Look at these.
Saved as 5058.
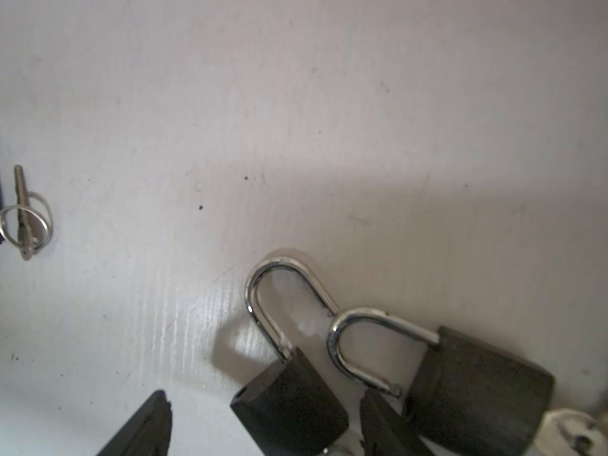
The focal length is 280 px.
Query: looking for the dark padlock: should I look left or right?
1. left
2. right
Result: 2
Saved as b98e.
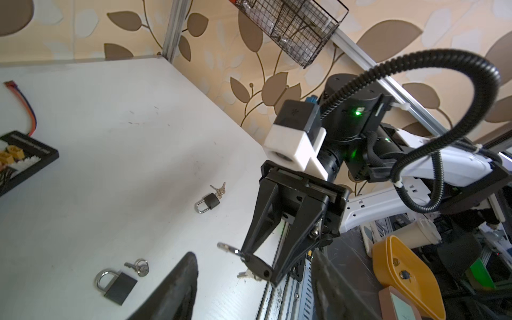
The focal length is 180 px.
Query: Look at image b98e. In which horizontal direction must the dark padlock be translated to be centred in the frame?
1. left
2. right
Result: 2
